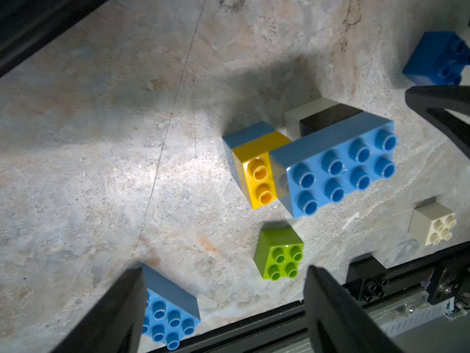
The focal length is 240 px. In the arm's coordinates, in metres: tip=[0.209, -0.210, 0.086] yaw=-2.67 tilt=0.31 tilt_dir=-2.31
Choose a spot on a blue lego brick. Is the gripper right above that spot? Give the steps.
Blue lego brick: pixel (329, 164)
Spot straight below the gripper: (190, 179)
Offset right in the image ≈ 0.060 m
Offset up in the image ≈ 0.030 m
Image right, in the arm's axes = (cos(yaw), sin(yaw)) = (cos(-2.67), sin(-2.67)) = (-0.891, -0.454)
Image up, in the arm's axes = (-sin(yaw), cos(yaw)) = (0.454, -0.891)
Move = offset right * image right + offset up * image up = 0.060 * (-0.891, -0.454) + 0.030 * (0.454, -0.891) = (-0.040, -0.054) m
Goal = tip + move = (0.209, -0.210) + (-0.040, -0.054) = (0.169, -0.264) m
Distance to move = sqrt((-0.040)^2 + (-0.054)^2) = 0.067 m
Lined up (within 0.02 m)? 0.067 >= 0.02, so no
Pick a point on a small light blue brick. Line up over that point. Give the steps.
Small light blue brick: pixel (172, 312)
Spot straight below the gripper: (190, 179)
Offset right in the image ≈ -0.022 m
Offset up in the image ≈ -0.091 m
Image right, in the arm's axes = (cos(yaw), sin(yaw)) = (cos(-2.67), sin(-2.67)) = (-0.891, -0.454)
Image up, in the arm's axes = (-sin(yaw), cos(yaw)) = (0.454, -0.891)
Move = offset right * image right + offset up * image up = -0.022 * (-0.891, -0.454) + (-0.091) * (0.454, -0.891) = (-0.022, 0.091) m
Goal = tip + move = (0.209, -0.210) + (-0.022, 0.091) = (0.187, -0.119) m
Distance to move = sqrt((-0.022)^2 + 0.091^2) = 0.094 m
Already lined up (within 0.02 m)? 0.094 >= 0.02, so no
